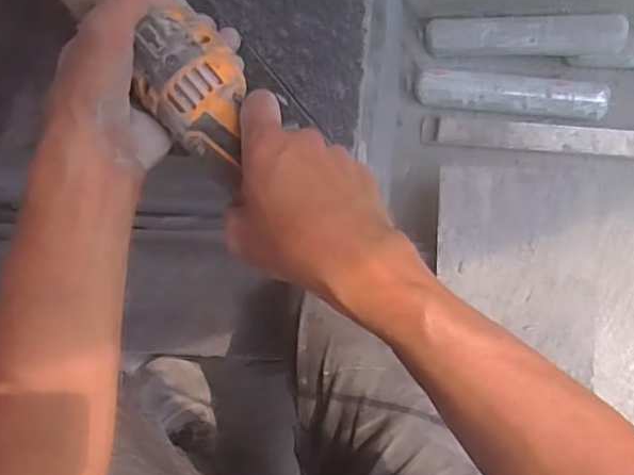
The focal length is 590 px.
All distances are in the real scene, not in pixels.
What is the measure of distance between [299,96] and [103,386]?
24.2 cm

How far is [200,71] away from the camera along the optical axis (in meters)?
0.38

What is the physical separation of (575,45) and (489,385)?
623mm

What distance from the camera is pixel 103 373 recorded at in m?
0.35

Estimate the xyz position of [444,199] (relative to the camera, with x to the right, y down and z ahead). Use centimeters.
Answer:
(16.3, -4.7, 72.6)

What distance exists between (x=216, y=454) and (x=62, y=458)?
507 mm

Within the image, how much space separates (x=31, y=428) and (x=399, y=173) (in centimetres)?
62.8

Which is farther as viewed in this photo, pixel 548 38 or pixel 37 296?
pixel 548 38

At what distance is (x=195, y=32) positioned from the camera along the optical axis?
39.6cm

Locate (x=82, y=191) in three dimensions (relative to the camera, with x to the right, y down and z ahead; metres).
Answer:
(-0.133, -0.027, 0.361)

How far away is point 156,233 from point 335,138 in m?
0.48

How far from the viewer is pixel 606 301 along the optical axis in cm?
78.8

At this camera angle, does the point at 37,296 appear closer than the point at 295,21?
Yes

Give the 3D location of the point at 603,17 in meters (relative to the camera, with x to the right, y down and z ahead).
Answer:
(0.376, -0.287, 0.739)

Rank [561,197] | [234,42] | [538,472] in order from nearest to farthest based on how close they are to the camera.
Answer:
[538,472]
[234,42]
[561,197]

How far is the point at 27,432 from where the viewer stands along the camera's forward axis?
308 millimetres

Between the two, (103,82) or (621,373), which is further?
(621,373)

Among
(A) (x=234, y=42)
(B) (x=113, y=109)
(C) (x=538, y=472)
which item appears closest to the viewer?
(C) (x=538, y=472)

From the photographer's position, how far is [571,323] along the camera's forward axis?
2.299 feet

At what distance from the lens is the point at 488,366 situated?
0.29 metres

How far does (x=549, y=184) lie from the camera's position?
703 millimetres

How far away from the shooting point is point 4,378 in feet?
1.03

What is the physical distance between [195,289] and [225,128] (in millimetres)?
431
